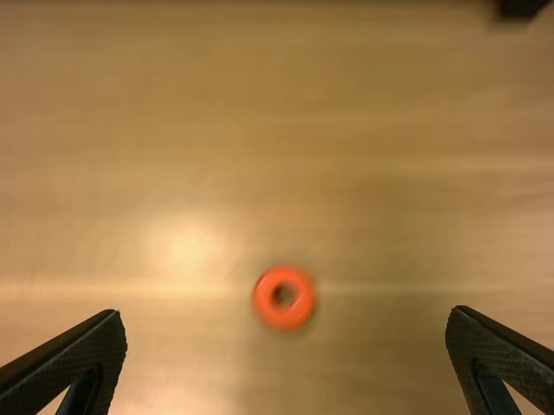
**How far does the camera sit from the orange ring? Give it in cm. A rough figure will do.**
Relative to the camera, the orange ring sits at a depth of 22 centimetres.

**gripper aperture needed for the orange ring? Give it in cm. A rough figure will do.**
The orange ring has a width of 4 centimetres.

